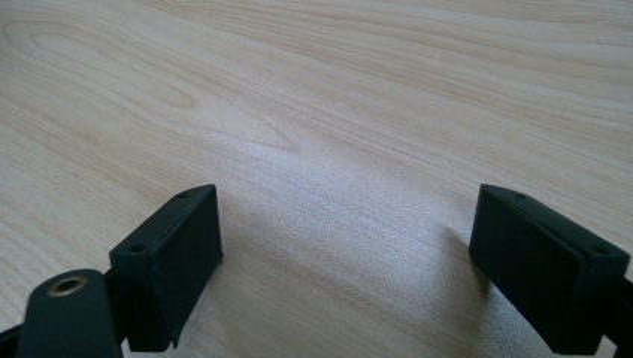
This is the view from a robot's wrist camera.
Q: Is the camera closer to point (48, 72) than to point (327, 236)? Return a boolean.
A: False
Q: Is the camera closer to point (563, 24) than to point (569, 182)? Return a boolean.
A: False
Q: Is the camera closer to point (211, 233) than to point (67, 246)? Return a boolean.
A: True
Q: Could you estimate how far point (439, 129) is from the camera, in centimeters?
A: 12.9 centimeters
